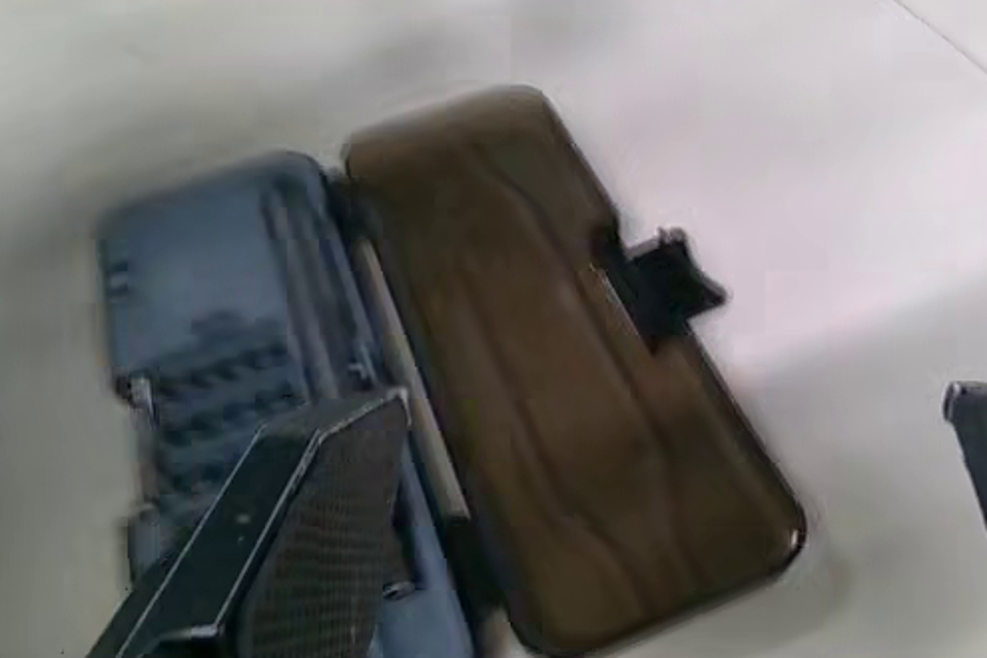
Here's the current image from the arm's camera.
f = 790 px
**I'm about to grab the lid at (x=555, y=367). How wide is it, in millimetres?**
95 mm

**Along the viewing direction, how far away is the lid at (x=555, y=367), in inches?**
9.2 in

